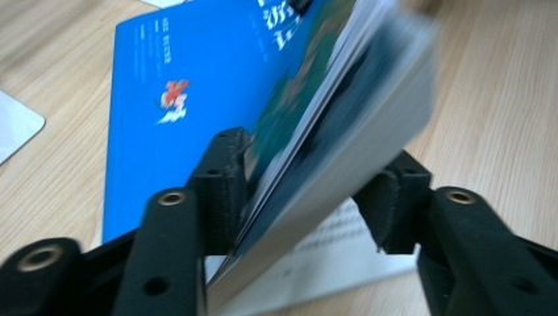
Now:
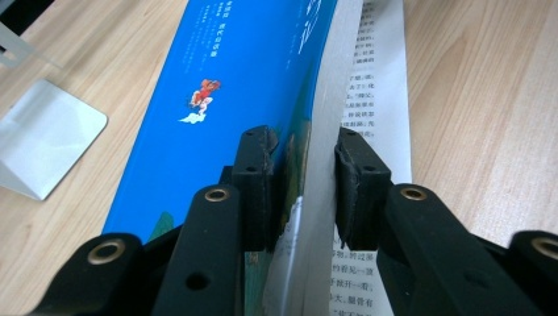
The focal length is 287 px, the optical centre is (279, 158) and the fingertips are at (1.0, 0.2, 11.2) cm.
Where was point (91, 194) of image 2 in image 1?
[14, 201]
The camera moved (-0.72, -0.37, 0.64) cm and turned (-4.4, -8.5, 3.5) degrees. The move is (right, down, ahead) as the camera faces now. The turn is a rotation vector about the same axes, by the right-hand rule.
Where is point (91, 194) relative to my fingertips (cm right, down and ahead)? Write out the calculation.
In image 1: (14, 201)
Lens distortion: small
With the camera's turn undone = (14, 201) rotated by (4.4, 8.5, -3.5) degrees = (88, 188)
Shift in y = 188 - 194 = -6 px, too small to triangulate
Depth ≈ 21.7 cm
Right of the camera ≈ -14.4 cm
Down from the camera ≈ 2.7 cm
Offset = (right, down, depth) - fingertips = (-14.4, 2.7, 21.7) - (1.0, 0.2, 11.2) = (-15.4, 2.5, 10.5) cm
Between the fingers? no
